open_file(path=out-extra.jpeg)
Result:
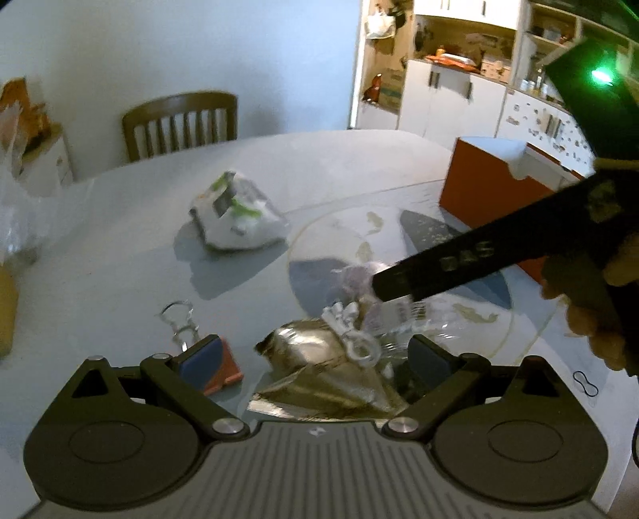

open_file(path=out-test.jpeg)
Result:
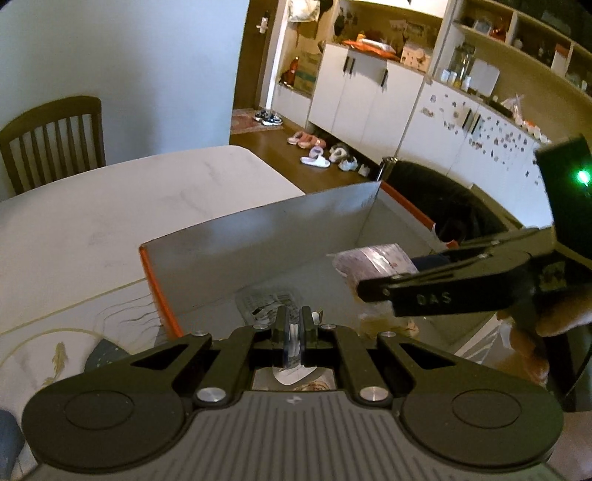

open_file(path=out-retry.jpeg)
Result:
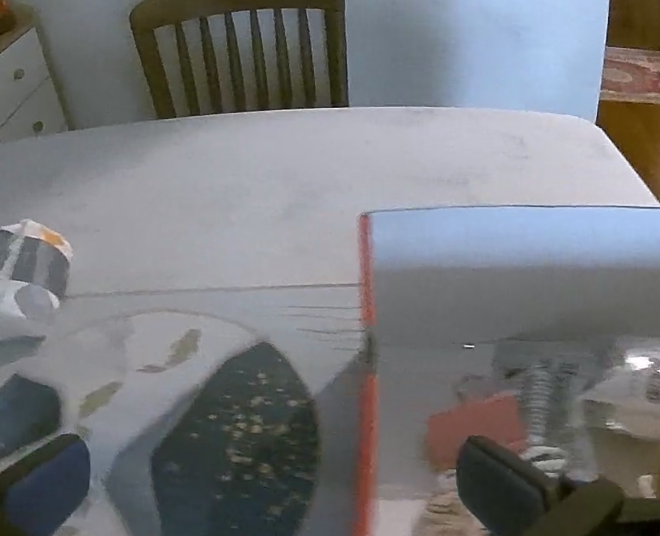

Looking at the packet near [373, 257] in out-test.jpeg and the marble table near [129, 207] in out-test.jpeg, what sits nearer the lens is the packet.
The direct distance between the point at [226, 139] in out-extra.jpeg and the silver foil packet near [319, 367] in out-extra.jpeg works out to 45.7 inches.
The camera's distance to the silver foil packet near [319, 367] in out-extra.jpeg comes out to 6.3 inches.
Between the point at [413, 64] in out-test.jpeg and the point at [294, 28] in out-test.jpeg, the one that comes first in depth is the point at [413, 64] in out-test.jpeg.
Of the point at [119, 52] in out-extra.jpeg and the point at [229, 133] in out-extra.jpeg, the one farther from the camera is the point at [229, 133] in out-extra.jpeg.
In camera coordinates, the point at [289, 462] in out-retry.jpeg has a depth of 13.1 inches.
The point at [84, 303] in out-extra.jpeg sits 8.9 inches from the camera.
